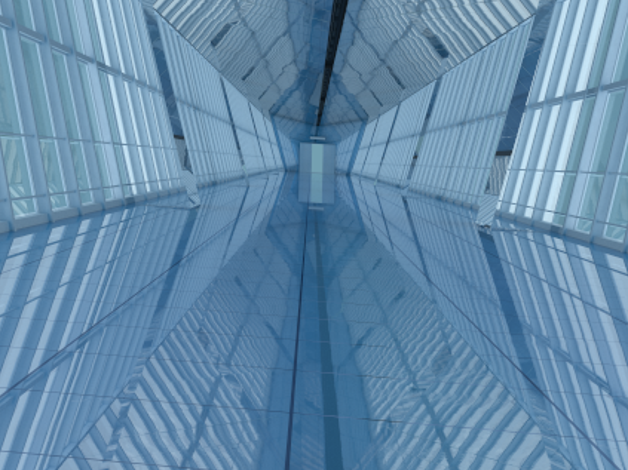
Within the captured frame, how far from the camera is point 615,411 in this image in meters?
5.62

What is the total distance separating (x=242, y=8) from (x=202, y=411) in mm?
23501

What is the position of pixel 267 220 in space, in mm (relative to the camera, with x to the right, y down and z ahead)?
(-661, -199, 19566)

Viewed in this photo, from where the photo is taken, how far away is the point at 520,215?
71.8 ft

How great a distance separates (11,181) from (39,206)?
12.2 m

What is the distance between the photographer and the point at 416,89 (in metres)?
59.9

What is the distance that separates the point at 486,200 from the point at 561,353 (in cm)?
1618

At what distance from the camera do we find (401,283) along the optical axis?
1058cm

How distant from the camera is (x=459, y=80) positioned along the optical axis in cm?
4081

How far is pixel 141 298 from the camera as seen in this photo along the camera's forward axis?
27.0ft

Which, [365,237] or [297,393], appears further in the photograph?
[365,237]

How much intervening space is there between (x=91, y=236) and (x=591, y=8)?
11382 millimetres

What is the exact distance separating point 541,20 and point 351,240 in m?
8.62

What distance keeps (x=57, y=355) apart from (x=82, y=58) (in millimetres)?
14888

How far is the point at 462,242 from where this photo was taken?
17153mm

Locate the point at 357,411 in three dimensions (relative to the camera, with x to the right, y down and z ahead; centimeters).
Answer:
(14, 58, 515)

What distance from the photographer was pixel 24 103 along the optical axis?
15313 millimetres

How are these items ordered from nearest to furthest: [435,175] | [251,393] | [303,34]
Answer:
[251,393]
[303,34]
[435,175]

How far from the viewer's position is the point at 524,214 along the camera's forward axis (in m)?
21.9

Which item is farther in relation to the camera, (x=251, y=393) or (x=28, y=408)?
(x=251, y=393)

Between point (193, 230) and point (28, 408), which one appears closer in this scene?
point (28, 408)

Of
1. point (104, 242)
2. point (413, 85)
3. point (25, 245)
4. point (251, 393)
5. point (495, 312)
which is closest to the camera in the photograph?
point (251, 393)

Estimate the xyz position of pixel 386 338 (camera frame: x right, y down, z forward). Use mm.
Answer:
(360, 485, 7252)
